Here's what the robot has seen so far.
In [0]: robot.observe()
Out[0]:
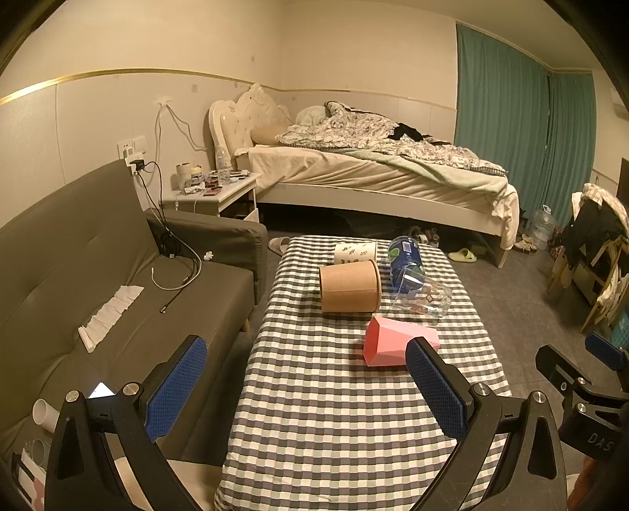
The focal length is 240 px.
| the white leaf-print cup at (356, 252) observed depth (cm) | 44.3 |
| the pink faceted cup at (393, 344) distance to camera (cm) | 27.7 |
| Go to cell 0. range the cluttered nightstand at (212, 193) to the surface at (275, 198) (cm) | 52.9 |
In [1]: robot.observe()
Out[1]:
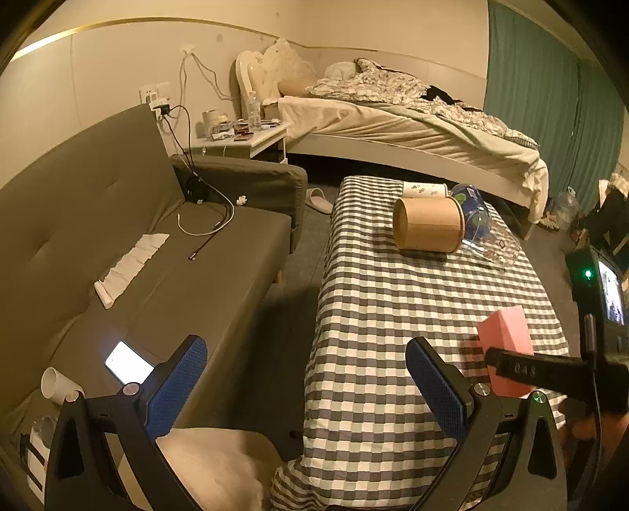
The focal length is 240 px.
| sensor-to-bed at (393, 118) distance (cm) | 110.0 |
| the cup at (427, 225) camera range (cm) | 28.7 |
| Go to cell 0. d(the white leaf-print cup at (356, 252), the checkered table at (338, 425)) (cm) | 30.1 |
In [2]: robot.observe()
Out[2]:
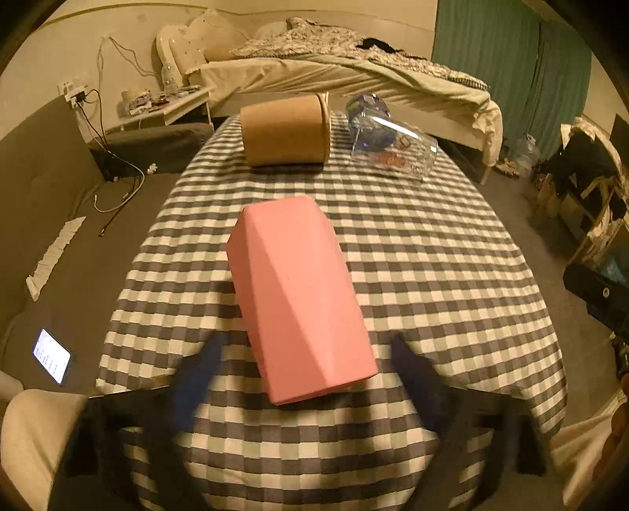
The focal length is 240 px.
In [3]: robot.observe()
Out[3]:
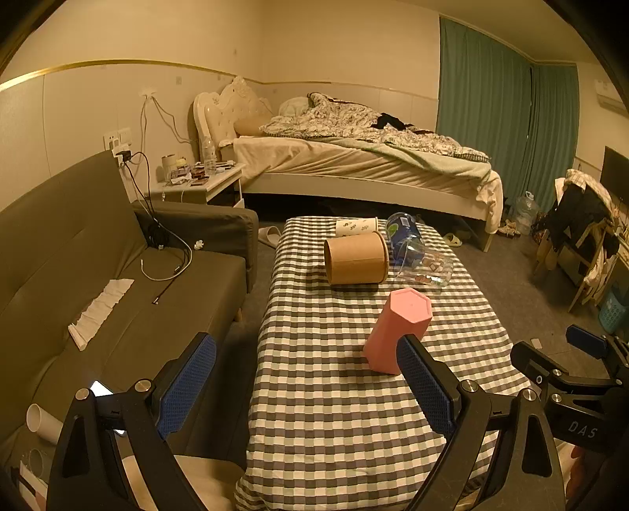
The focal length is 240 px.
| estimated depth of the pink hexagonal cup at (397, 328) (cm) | 22.8 |
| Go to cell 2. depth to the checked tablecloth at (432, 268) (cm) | 17.8 |
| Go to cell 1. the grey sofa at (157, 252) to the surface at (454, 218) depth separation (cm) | 36.5 |
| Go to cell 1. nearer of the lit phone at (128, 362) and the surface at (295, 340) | lit phone at (128, 362) |
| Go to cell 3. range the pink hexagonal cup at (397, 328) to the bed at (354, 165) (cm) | 131.2 |
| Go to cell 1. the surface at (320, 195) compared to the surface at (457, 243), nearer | surface at (457, 243) |
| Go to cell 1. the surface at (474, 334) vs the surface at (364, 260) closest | surface at (474, 334) |
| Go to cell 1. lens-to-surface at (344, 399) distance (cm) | 19.4 |
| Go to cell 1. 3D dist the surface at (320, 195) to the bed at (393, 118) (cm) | 64.8 |
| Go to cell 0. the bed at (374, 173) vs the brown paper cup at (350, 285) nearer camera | brown paper cup |
